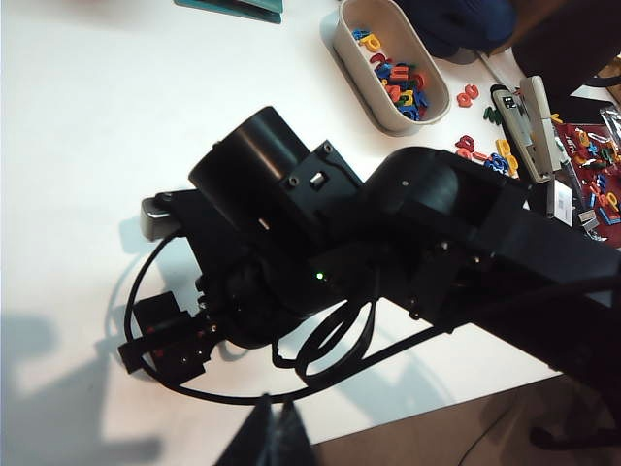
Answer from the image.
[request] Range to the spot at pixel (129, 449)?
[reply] Its depth is about 13.5 inches.
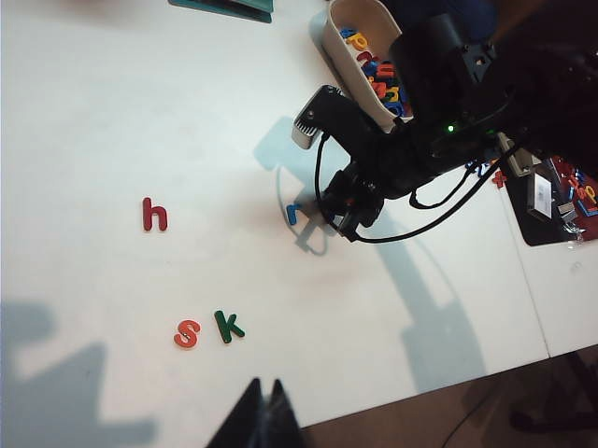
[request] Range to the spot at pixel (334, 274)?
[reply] Its depth is about 18.8 inches.
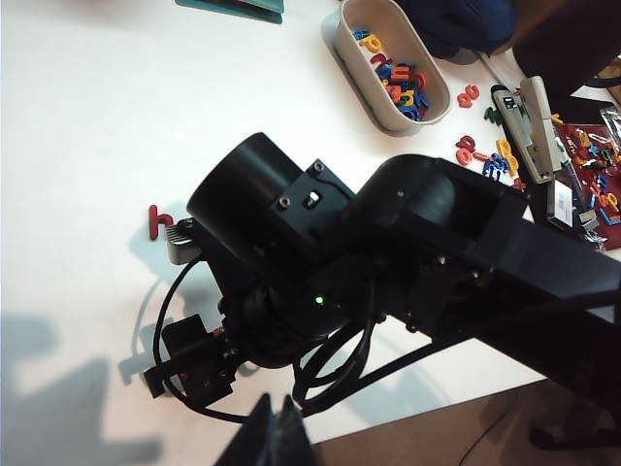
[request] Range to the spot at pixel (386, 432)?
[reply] Its depth is about 48.8 inches.
